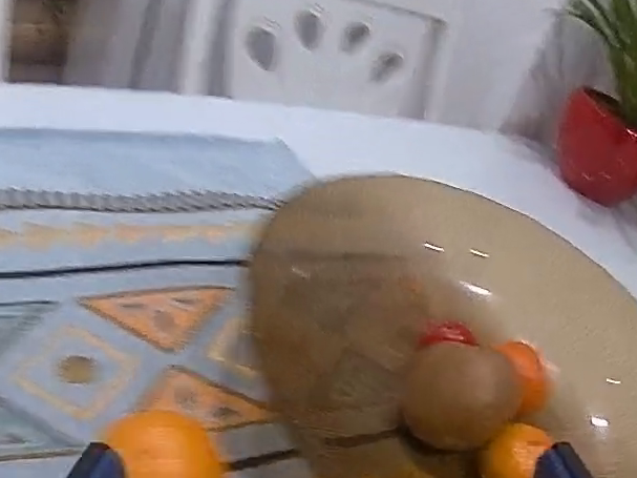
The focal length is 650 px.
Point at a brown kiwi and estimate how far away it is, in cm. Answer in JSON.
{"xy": [462, 395], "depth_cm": 31.4}
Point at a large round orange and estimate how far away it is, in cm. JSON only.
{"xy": [176, 475], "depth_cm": 22.5}
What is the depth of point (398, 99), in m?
0.829
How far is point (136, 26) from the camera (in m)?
1.088
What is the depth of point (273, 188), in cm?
49.9
